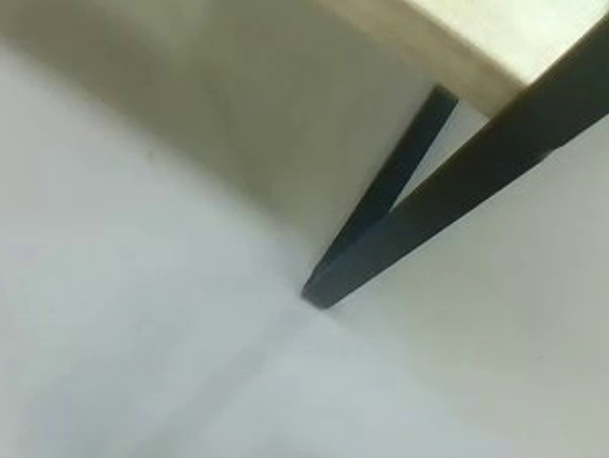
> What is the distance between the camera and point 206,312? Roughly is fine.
~25 cm
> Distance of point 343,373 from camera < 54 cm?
Yes
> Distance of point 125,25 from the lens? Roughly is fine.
~28 cm
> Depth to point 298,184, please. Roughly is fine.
~27 cm
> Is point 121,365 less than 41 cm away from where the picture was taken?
Yes
